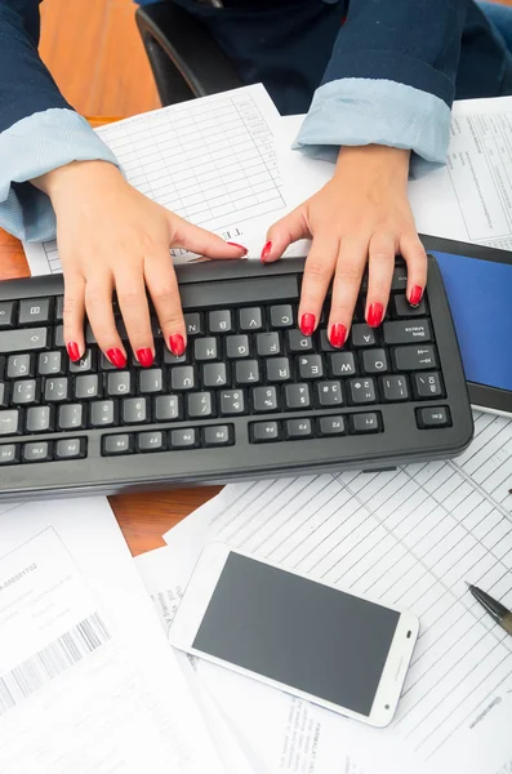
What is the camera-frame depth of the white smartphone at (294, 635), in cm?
43.2
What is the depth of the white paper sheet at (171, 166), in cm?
59.0
